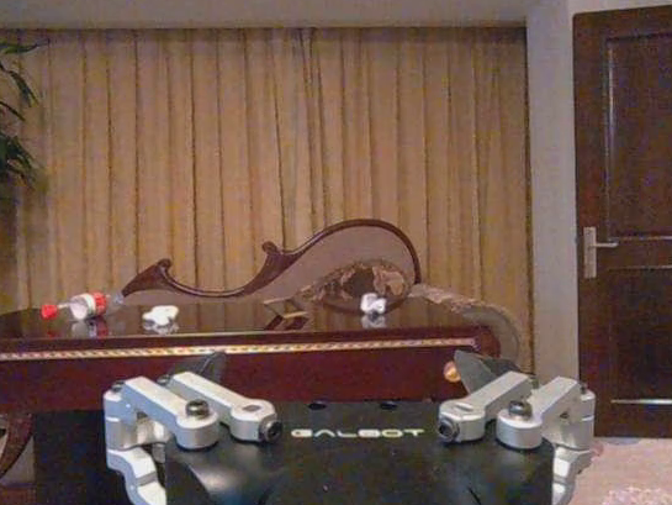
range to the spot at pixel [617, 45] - 230.7cm.
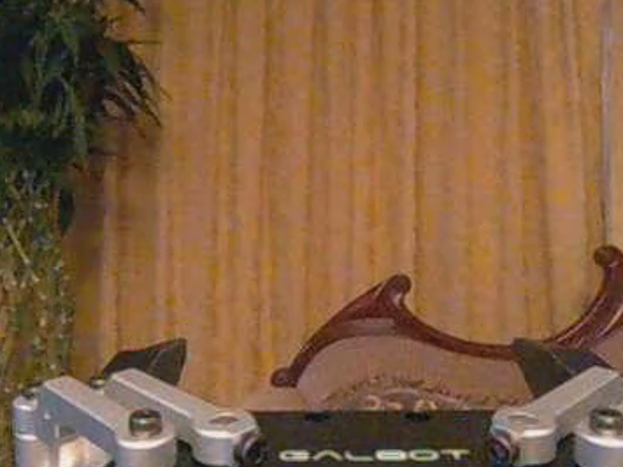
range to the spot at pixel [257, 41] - 243.1cm.
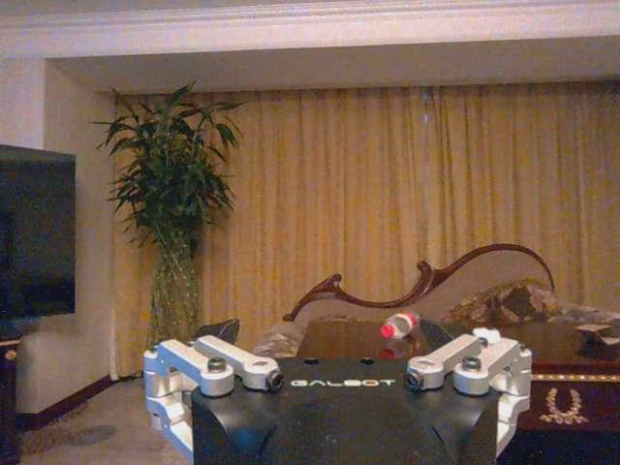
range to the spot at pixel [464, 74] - 269.8cm.
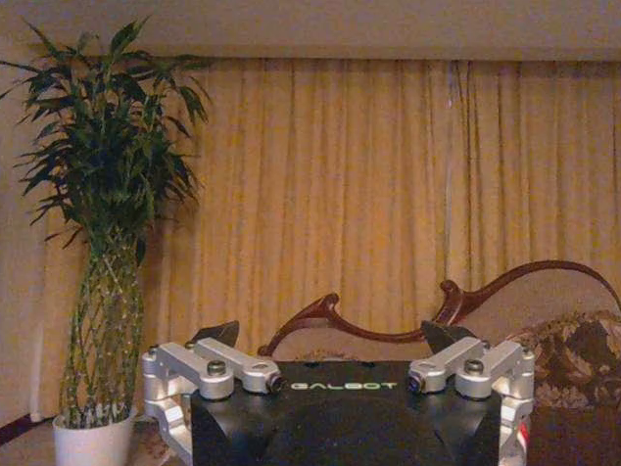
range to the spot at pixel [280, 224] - 239.7cm.
